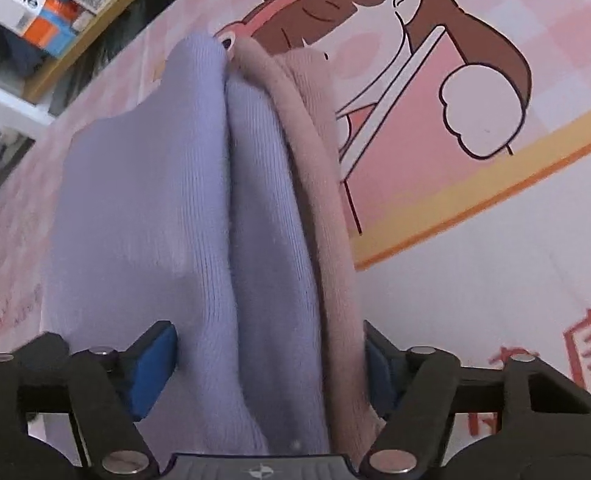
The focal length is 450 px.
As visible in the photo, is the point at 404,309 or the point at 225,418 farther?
the point at 404,309

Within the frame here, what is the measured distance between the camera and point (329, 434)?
11.9cm

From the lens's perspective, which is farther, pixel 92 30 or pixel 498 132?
pixel 92 30

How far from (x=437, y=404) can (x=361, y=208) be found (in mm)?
114

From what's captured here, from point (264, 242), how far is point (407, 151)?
0.075 meters

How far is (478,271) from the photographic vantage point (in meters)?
0.143

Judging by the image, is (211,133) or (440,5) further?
(440,5)

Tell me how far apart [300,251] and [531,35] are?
0.129 m

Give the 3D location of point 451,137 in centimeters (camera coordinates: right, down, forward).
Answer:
(6.0, -3.8, 16.4)

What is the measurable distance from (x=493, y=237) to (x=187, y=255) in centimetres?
10.0

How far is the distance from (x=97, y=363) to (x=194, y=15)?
334 millimetres

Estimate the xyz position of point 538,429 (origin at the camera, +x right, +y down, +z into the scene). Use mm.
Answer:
(39, 30, 61)

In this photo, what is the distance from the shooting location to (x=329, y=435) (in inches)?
4.65

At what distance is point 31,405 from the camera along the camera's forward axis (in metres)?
0.073

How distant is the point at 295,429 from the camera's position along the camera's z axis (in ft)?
0.390

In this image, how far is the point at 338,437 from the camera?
0.117 meters

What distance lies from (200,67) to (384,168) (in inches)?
3.31

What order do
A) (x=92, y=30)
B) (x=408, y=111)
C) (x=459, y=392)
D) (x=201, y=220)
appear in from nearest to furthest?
(x=459, y=392), (x=201, y=220), (x=408, y=111), (x=92, y=30)

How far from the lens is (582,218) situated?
4.91 inches

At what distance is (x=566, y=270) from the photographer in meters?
0.124

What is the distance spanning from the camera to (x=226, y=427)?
0.382ft

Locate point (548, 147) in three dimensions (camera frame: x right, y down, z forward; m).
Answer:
(0.088, -0.031, 0.138)

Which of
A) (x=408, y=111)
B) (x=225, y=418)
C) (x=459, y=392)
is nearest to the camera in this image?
(x=459, y=392)
